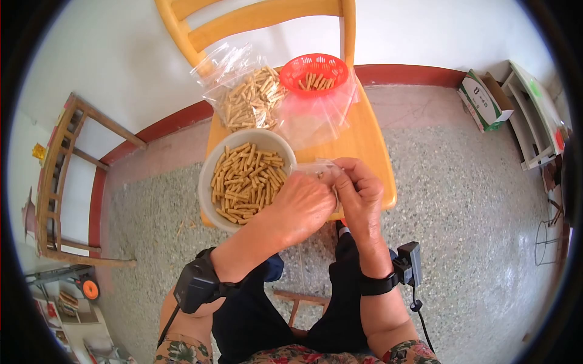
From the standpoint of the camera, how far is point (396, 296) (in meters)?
0.207

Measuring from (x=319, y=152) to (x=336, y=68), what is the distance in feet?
0.793

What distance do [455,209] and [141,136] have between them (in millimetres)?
1890

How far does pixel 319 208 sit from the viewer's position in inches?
8.35

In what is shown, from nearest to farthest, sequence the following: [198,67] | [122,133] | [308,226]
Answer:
1. [308,226]
2. [198,67]
3. [122,133]

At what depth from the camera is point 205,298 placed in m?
0.150

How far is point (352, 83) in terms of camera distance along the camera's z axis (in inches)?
15.78

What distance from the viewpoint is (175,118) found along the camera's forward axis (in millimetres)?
923

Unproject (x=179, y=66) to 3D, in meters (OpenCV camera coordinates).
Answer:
(-0.587, -0.587, 0.701)

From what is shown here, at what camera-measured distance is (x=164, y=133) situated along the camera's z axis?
1.013 metres

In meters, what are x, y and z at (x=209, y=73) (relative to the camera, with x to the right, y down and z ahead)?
(-0.220, -0.279, 0.398)

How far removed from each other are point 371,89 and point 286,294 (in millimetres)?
1072

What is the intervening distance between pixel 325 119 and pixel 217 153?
23.9cm

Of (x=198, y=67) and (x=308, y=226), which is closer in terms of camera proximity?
(x=308, y=226)

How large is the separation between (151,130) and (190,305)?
4.068 ft

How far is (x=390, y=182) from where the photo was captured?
326mm

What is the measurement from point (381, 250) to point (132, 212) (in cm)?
137.7

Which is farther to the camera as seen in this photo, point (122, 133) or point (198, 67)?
point (122, 133)

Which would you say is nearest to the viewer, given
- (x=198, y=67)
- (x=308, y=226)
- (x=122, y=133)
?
(x=308, y=226)

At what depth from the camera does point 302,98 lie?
422mm

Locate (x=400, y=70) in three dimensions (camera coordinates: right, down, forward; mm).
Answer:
(586, -600, 763)

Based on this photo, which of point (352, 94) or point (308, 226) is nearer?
point (308, 226)

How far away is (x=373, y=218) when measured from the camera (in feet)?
0.666
